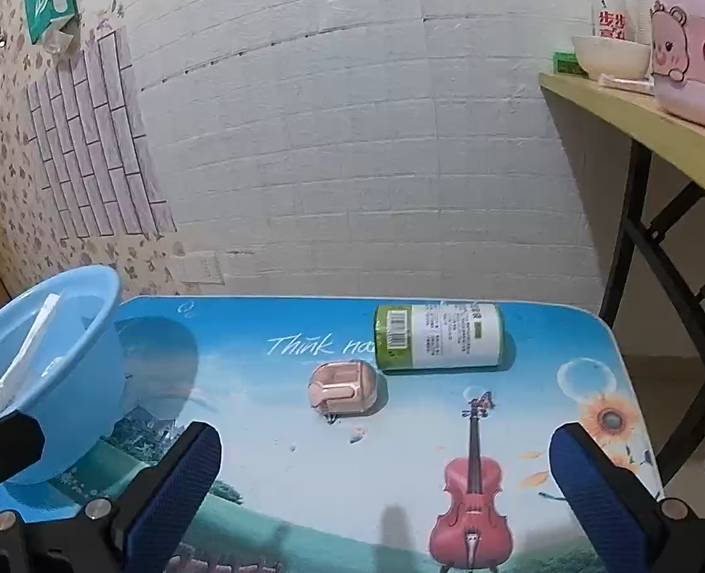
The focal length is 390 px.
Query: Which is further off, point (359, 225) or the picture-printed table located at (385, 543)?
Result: point (359, 225)
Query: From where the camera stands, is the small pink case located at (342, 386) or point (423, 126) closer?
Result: small pink case located at (342, 386)
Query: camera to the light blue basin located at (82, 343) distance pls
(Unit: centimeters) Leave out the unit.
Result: 22.0
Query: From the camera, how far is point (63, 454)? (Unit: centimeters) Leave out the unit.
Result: 21.9
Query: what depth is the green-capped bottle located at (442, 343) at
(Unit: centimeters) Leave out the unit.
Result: 26.6
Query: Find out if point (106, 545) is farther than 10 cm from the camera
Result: no
